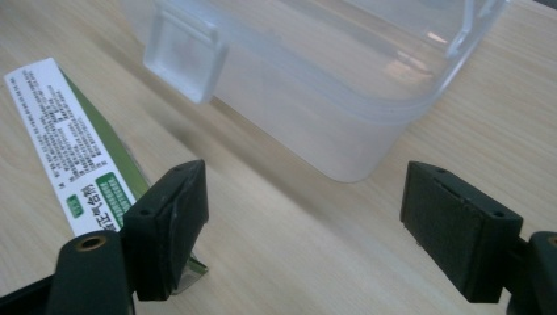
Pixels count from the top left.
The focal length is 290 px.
Input: The surface at (162, 76) or the surface at (350, 64): which one is nearer the camera? Format: JSON
Output: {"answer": "surface at (162, 76)"}
Input: Along the viewing direction, how far away is the surface at (24, 255), in millimetres? Format: JSON
Output: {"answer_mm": 199}
Input: What's farther from the viewpoint: the surface at (38, 15) or the surface at (170, 181)? Format: JSON
Output: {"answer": "surface at (38, 15)"}
Input: how far behind the surface at (242, 83), depth-wise, is the surface at (208, 125), in millimetres? Format: JSON
Output: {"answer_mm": 37}
Input: The surface at (350, 64) and the surface at (38, 15): distance, in millimetres? Format: JSON
Output: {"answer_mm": 359}
